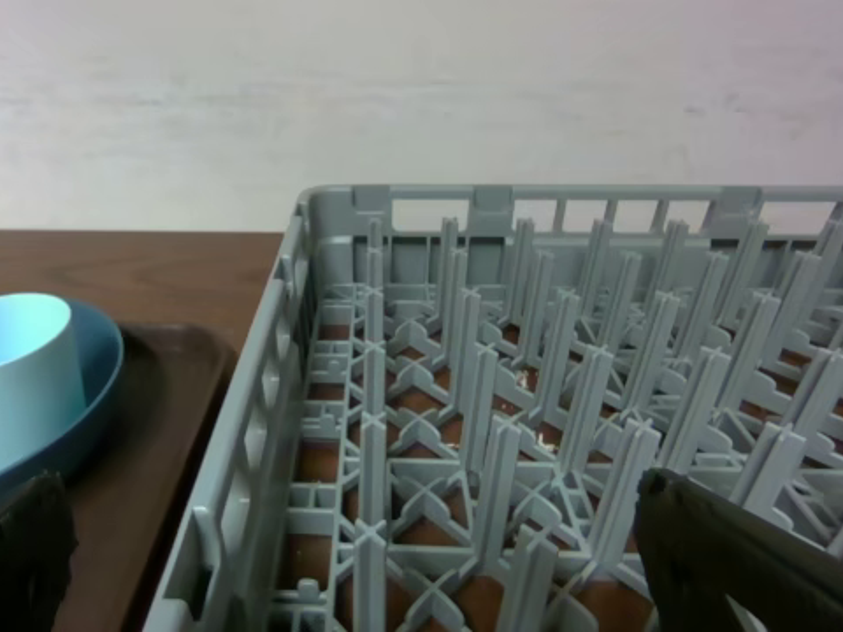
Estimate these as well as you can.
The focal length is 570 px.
The brown tray at (x=129, y=488) lies to the gripper's left.
The depth of the brown tray at (x=129, y=488) is 12.6 inches.
